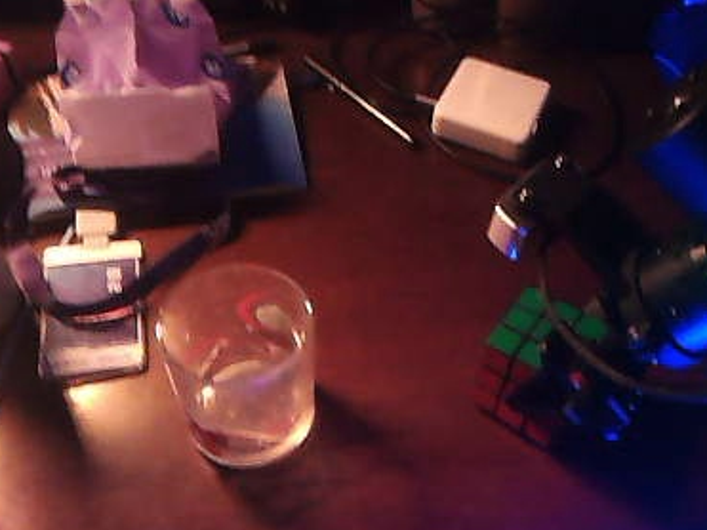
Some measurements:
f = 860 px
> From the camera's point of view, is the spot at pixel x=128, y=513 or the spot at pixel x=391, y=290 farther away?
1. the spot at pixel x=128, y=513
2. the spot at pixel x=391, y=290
2
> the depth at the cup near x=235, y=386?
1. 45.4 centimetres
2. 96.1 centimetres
1
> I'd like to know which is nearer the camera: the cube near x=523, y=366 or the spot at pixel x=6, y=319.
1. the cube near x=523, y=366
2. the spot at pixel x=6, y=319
1
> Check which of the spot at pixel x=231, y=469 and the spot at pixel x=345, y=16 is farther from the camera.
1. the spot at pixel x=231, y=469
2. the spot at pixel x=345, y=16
2
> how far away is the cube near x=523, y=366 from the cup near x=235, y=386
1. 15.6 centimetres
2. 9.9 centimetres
1
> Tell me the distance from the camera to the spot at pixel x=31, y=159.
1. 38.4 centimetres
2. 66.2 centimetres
2
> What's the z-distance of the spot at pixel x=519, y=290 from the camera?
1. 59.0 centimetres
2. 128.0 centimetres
1
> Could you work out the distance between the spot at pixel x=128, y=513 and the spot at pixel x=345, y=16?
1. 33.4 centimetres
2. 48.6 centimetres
2
